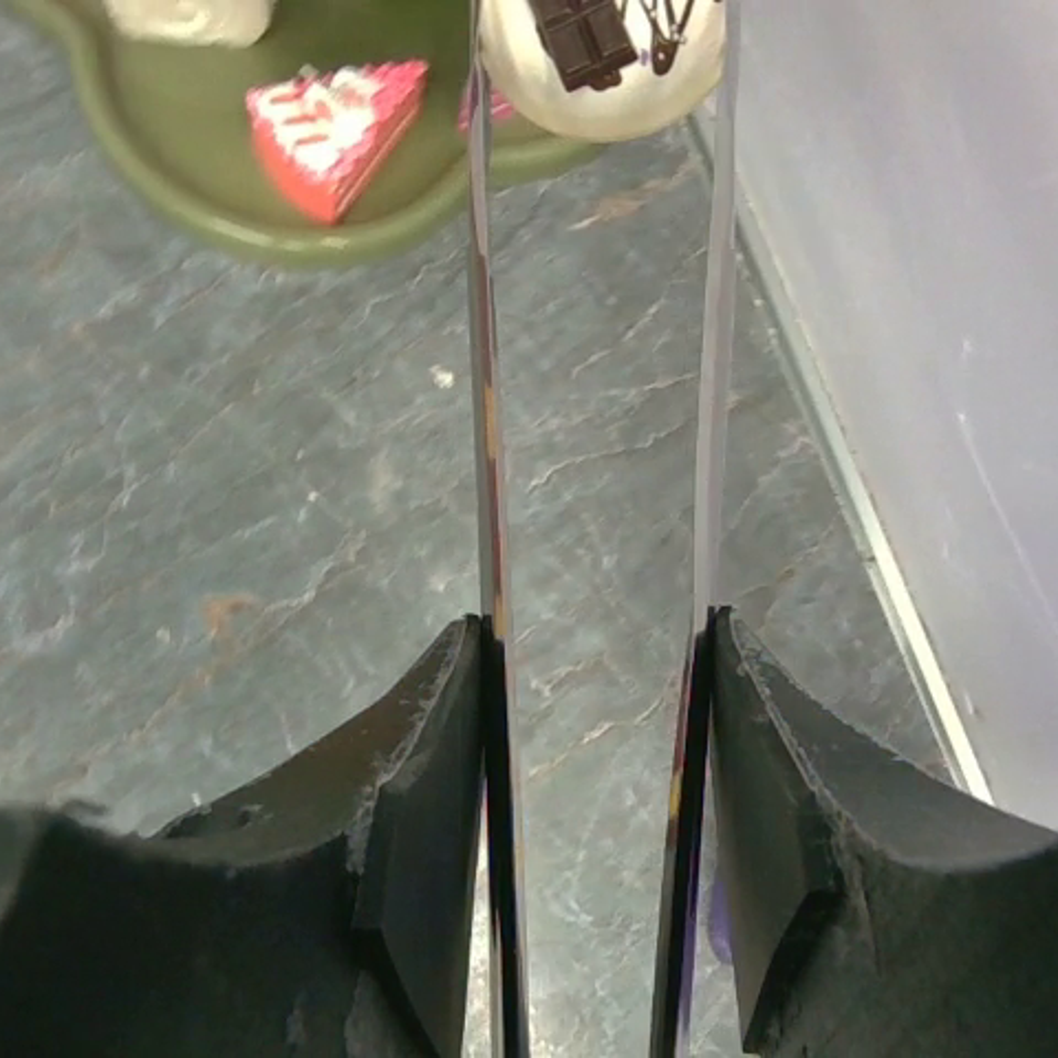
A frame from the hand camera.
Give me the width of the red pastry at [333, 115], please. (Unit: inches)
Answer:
2.2 in
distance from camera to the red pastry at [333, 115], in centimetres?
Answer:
35.4 cm
